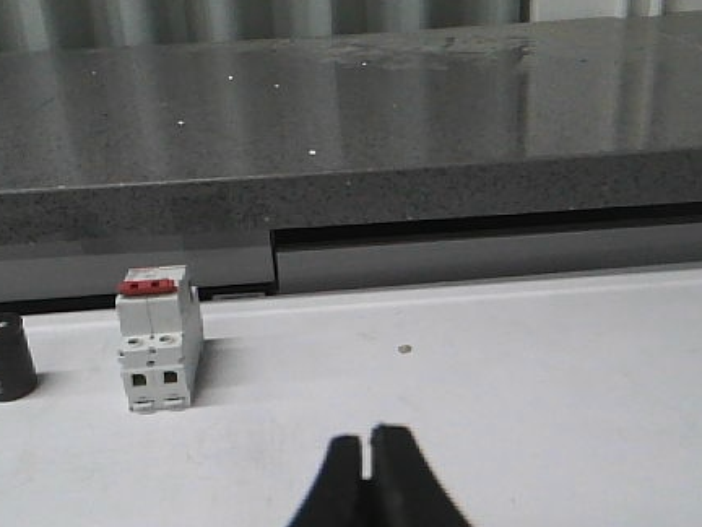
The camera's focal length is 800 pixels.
am i right that the black cylinder at (2, 360) is further from camera than the spot at pixel (299, 285) No
what is distance of the spot at pixel (179, 474) to the camera
Answer in cm. No need to be exact. Around 41 centimetres
What distance is the spot at pixel (576, 218) from the camera at, in cm? No need to be exact. Around 59 centimetres
Estimate the distance between the camera and the spot at pixel (476, 308). Answer in cm. No need to be exact. Around 56 centimetres
What's the z-distance of the spot at pixel (293, 496) from the camera, in cm? No need to be exact. Around 39 centimetres
what's the real distance the black cylinder at (2, 360) to the spot at pixel (476, 308)
Answer in cm. No need to be exact. Around 31 centimetres
Which is nearer to the camera, would you say: the spot at pixel (90, 43) or the spot at pixel (515, 252)? The spot at pixel (515, 252)
